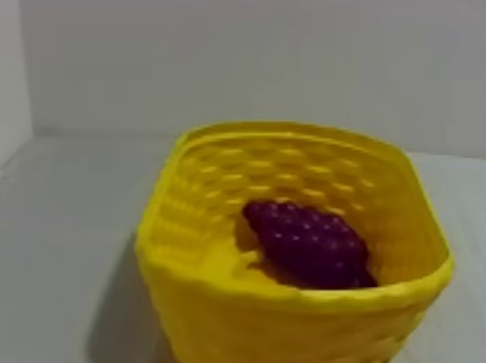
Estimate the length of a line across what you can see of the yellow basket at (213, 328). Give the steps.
Actual size ≈ 18.0 cm
Edge pixels: (136, 256), (453, 268)
Apparent size = sqrt((453 - 136)^2 + (268 - 256)^2) = 317 px
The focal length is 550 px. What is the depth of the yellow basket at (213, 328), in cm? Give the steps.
Depth = focal length * actual size / apparent size = 550 * 18.0 / 317 = 31.2 cm
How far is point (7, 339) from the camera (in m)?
0.395
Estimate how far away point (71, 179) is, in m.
0.611
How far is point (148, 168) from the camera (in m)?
0.624
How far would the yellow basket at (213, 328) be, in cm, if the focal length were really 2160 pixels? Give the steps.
Depth = focal length * actual size / apparent size = 2160 * 18.0 / 317 = 122.6 cm
